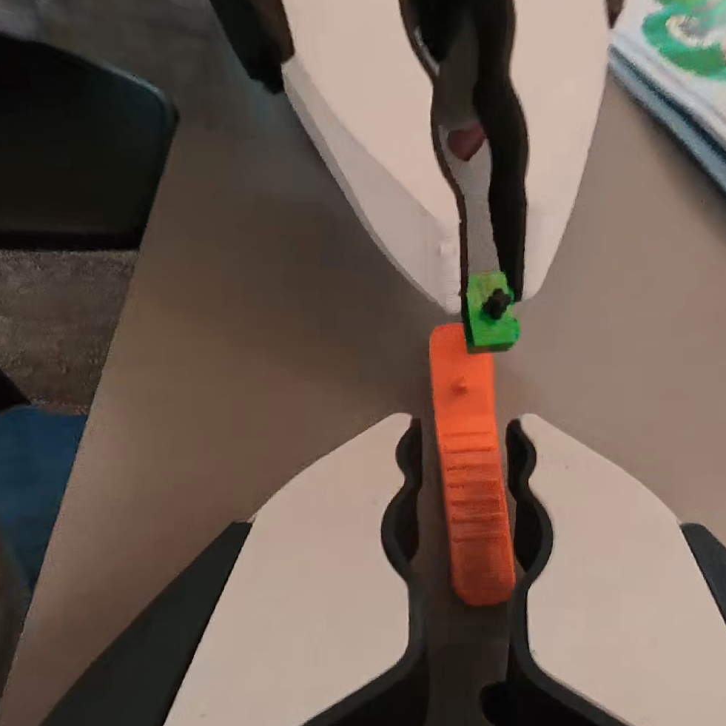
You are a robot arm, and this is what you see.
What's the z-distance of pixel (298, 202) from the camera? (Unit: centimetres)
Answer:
Around 19cm.
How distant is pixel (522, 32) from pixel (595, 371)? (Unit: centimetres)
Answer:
Around 8cm.
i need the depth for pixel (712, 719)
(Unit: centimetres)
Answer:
Around 5cm.
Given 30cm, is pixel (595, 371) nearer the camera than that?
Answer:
Yes.
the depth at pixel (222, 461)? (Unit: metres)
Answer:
Around 0.16m.
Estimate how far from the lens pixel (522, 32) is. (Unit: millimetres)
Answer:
Around 124mm.
